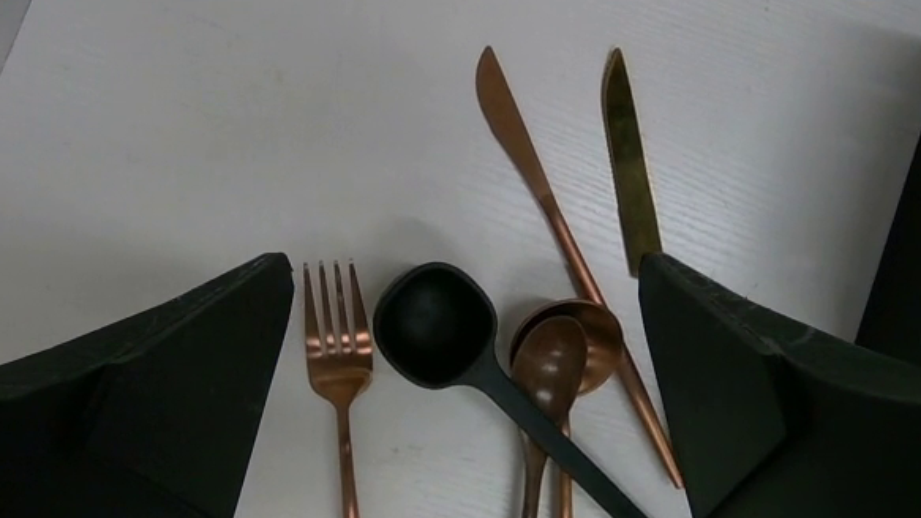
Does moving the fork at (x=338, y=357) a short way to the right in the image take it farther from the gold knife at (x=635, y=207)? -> no
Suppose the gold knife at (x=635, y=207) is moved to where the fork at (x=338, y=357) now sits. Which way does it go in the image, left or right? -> left
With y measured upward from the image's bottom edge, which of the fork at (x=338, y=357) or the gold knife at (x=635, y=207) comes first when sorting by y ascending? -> the fork
